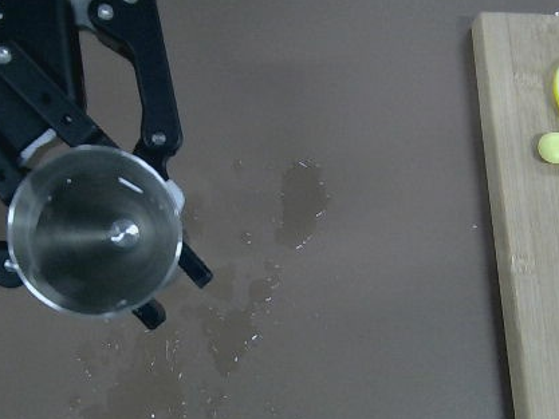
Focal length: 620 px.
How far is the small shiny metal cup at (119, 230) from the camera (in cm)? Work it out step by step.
Real size: about 4.7 cm
Edge pixels: (7, 230), (181, 230)
Apparent size = 181 - 7 = 174 px
Depth = focal length * real size / apparent size = 620 * 4.7 / 174 = 16.7 cm
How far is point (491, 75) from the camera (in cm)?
43.3
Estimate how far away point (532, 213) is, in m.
0.42
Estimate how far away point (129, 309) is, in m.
0.17
